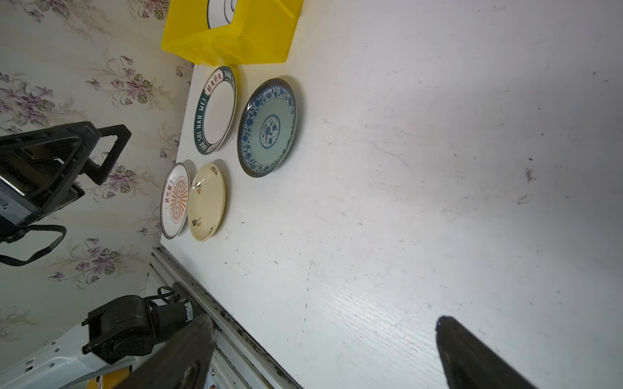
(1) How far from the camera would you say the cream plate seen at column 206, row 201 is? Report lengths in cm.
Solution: 51.1
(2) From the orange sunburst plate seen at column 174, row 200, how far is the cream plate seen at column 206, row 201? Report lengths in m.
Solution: 0.178
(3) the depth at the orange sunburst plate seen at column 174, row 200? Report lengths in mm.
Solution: 628
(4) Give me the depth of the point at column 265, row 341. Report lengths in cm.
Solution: 33.9
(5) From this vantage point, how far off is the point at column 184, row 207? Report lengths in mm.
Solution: 580
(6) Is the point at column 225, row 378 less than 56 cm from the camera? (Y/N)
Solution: Y
